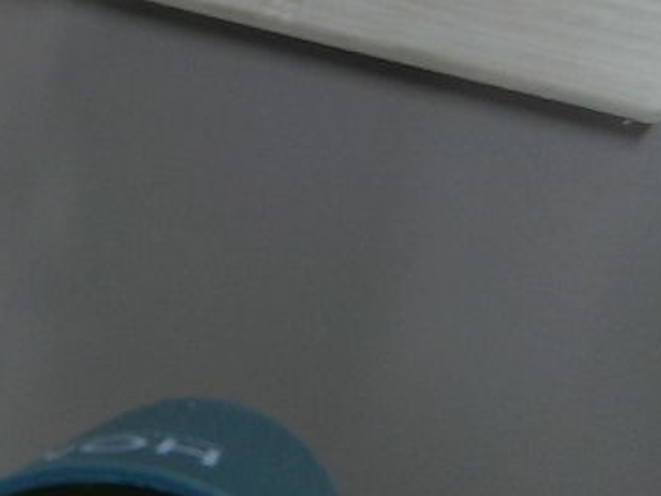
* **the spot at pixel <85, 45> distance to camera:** 337 mm
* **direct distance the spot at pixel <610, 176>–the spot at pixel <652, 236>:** 27 mm
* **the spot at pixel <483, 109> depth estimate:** 325 mm
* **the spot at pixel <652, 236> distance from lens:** 320 mm
